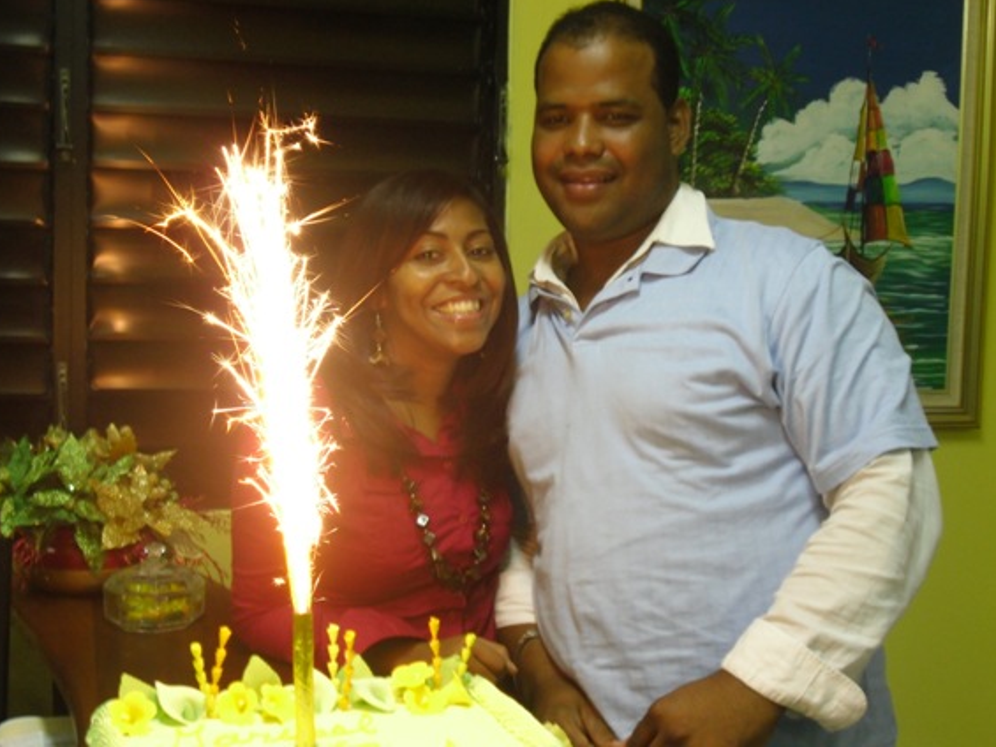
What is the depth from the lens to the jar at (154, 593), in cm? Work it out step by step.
Edge pixels: (102, 588), (205, 587)
True size across the view ≈ 13.4 cm
Apparent size = √((205 - 102)² + (588 - 587)²) = 103 px
Focal length ≈ 1500 px
Distance from the camera = focal length × true size / apparent size = 1500 × 13.4 / 103 = 195.1 cm
